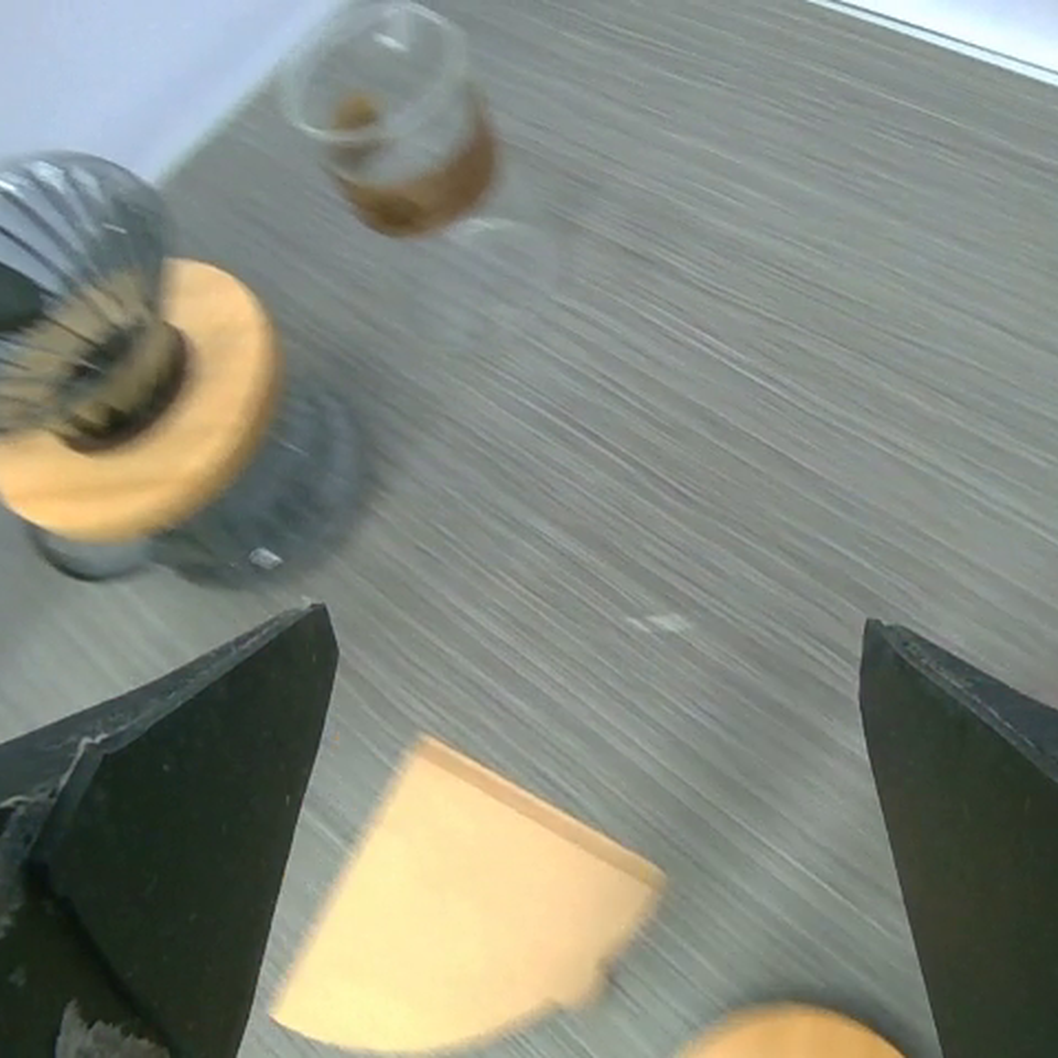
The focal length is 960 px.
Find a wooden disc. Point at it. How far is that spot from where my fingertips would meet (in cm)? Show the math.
Where the fingertips would meet: pixel (589, 640), depth ~ 14.9 cm
Wooden disc: pixel (113, 494), depth ~ 34.1 cm
Forward = object depth - fingertip depth = 34.1 - 14.9 = 19.2 cm
Right of the fingertips ~ -17.5 cm
Down from the fingertips ~ -3.0 cm
Total distance = sqrt(forward**2 + right**2 + down**2) = sqrt(19.2**2 + (-17.5)**2 + (-3.0)**2) = 26.2 cm
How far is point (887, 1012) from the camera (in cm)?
31.5
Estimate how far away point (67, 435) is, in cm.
34.5
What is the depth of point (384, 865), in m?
0.372
